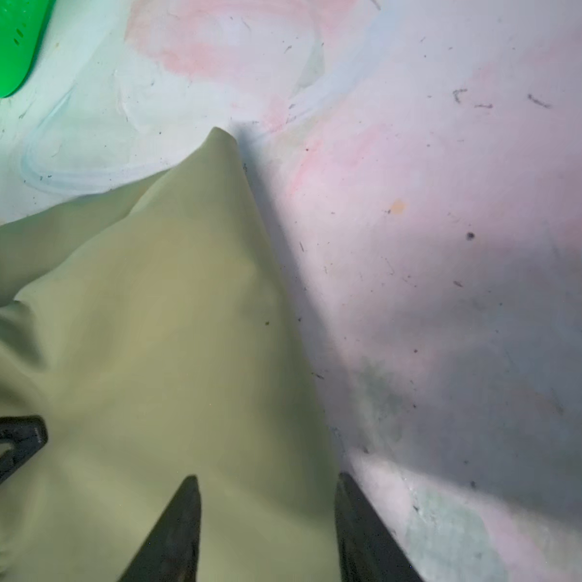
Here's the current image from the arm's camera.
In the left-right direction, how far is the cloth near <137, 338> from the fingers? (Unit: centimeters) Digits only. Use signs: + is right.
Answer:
-6.5
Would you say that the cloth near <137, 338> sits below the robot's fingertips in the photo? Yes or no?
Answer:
no
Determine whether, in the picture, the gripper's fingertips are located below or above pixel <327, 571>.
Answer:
above
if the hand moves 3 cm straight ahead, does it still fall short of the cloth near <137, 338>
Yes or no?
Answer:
yes
